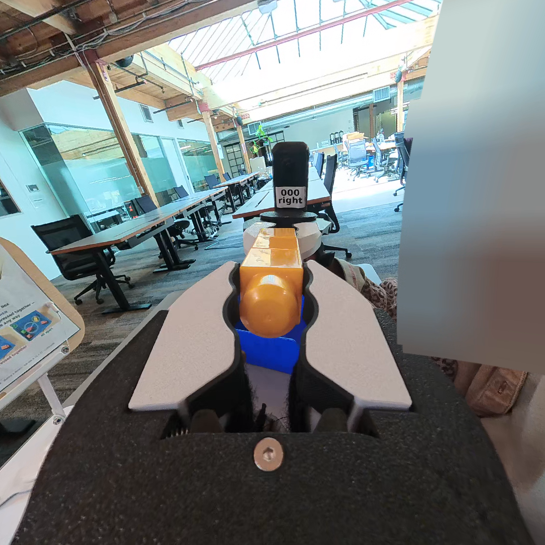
Is the surface at (x=178, y=289) more distant from the camera than 5 feet?
Answer: yes
Taking 5 feet as the threshold, is the surface at (x=371, y=216) beyond it from the camera?
Answer: yes
Please compute the straight-line distance between the surface at (x=178, y=289) and the surface at (x=205, y=1).
Answer: 12.1 feet
